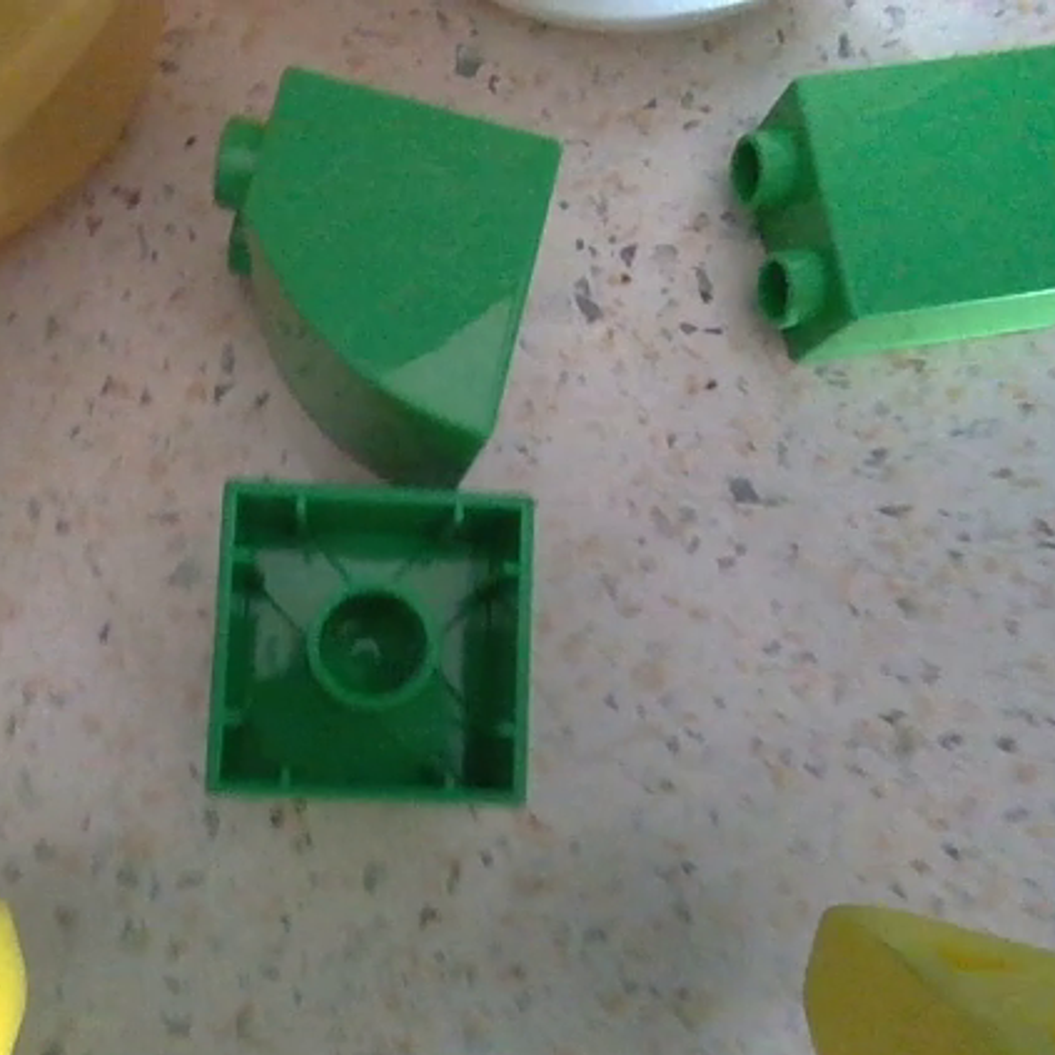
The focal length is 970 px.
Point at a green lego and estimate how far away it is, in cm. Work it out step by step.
Position in the image: (934, 200)
Endpoints: (911, 66), (952, 337)
Span in the image = sqrt((952 - 911)^2 + (337 - 66)^2) = 274 px
Real span: about 3.3 cm
Distance from the camera = focal length * real span / span in the image = 970 * 3.3 / 274 = 11.7 cm
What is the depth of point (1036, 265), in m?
0.115
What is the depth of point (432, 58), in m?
0.129
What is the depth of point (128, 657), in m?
0.117
